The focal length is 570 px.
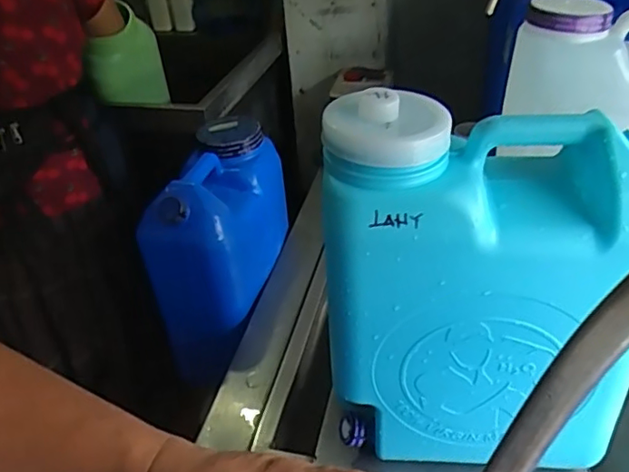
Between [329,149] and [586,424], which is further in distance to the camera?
[586,424]

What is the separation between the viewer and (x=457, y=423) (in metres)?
0.64

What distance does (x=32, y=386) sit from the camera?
32.3cm

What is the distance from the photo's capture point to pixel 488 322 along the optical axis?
0.54 meters

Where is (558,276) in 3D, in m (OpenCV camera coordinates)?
(0.219, 0.036, 0.510)

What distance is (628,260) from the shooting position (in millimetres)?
491

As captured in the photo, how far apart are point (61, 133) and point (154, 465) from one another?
817 millimetres

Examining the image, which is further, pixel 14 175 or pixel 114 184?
pixel 114 184

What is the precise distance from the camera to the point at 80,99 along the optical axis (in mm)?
987

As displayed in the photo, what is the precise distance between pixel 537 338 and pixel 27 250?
0.84 meters

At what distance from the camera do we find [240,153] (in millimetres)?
1015

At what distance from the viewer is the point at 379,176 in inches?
19.59

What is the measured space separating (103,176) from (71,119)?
117mm

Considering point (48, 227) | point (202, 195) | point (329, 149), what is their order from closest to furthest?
point (329, 149)
point (202, 195)
point (48, 227)

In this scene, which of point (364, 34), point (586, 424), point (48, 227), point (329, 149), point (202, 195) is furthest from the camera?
point (364, 34)

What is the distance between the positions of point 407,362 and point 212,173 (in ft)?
1.76

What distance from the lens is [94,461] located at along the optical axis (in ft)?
1.01

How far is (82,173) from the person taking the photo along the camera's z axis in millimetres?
1020

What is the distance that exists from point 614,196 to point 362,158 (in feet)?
0.71

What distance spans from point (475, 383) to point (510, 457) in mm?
480

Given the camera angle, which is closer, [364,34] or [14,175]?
[14,175]

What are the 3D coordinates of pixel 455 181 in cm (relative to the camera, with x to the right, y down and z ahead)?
(12.7, -4.9, 51.0)

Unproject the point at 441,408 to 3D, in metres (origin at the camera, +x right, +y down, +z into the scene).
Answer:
(0.137, 0.185, 0.620)
